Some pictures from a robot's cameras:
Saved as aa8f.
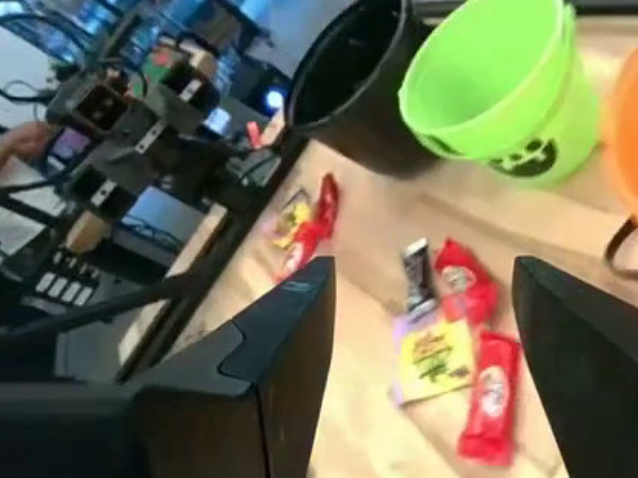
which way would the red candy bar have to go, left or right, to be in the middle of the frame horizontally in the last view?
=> left
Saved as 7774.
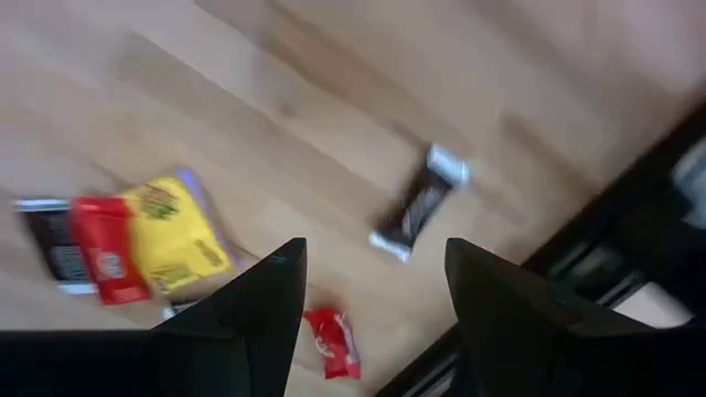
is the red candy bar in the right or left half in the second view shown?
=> left
